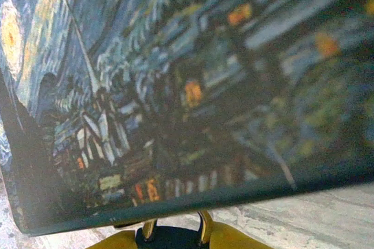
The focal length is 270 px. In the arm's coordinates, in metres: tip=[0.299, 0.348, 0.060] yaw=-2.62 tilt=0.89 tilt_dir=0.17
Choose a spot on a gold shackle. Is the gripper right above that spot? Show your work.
Gold shackle: pixel (204, 227)
Spot straight below the gripper: (240, 208)
Error right in the picture ≈ 0.012 m (as if seen from straight overhead; perspective puts the point's pixel left of the landing spot)
Error up in the picture ≈ 0.009 m (as if seen from straight overhead; perspective puts the point's pixel below the landing spot)
Picture right, in the arm's axes = (cos(yaw), sin(yaw)) = (cos(-2.62), sin(-2.62)) = (-0.867, -0.498)
Picture up, in the arm's axes = (-sin(yaw), cos(yaw)) = (0.498, -0.867)
Move = error right * picture right + error up * picture up = 0.012 * (-0.867, -0.498) + 0.009 * (0.498, -0.867) = (-0.006, -0.014) m
Target = tip + move = (0.299, 0.348) + (-0.006, -0.014) = (0.293, 0.334) m
Distance to move = sqrt((-0.006)^2 + (-0.014)^2) = 0.015 m
Lined up (within 0.02 m)? 0.015 < 0.02, so yes
